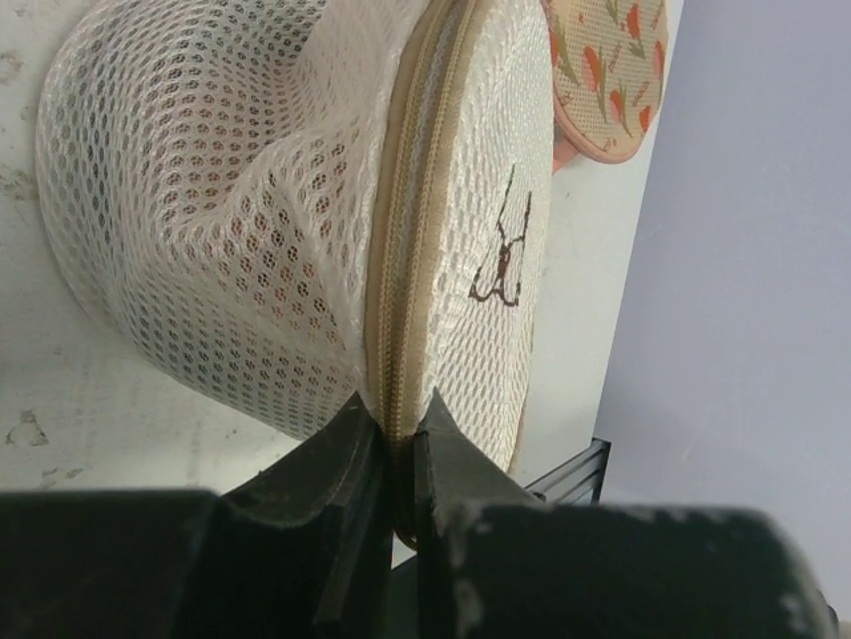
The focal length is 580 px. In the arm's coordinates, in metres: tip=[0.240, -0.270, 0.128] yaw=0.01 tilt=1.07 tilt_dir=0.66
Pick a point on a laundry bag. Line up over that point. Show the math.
Laundry bag: pixel (294, 145)
Where the gripper would land: (150, 312)
Error right in the image ~ -0.021 m (measured parallel to the ground, though from here the point appears right of the landing spot)
Error up in the image ~ 0.060 m
Image right, in the arm's axes = (cos(yaw), sin(yaw)) = (cos(0.01), sin(0.01)) = (1.000, 0.010)
Image up, in the arm's axes = (-sin(yaw), cos(yaw)) = (-0.010, 1.000)
Move = error right * image right + error up * image up = -0.021 * (1.000, 0.010) + 0.060 * (-0.010, 1.000) = (-0.022, 0.060) m
Goal = tip + move = (0.240, -0.270) + (-0.022, 0.060) = (0.218, -0.210) m
Distance to move = sqrt((-0.022)**2 + 0.060**2) = 0.064 m
Already lined up (within 0.02 m)? 0.064 >= 0.02, so no
